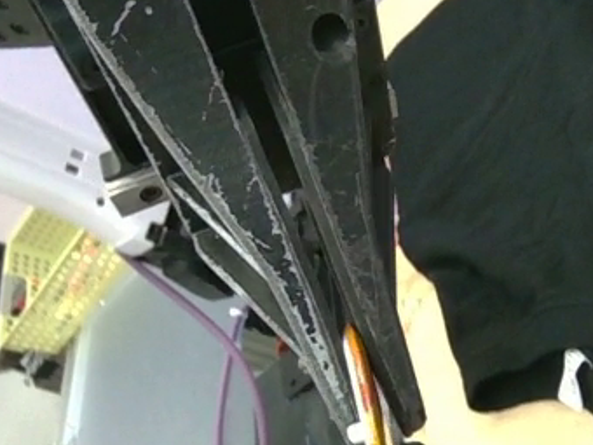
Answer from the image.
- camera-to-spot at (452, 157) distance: 53 cm
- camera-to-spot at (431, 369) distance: 48 cm
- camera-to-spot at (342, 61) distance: 15 cm
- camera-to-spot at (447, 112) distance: 56 cm
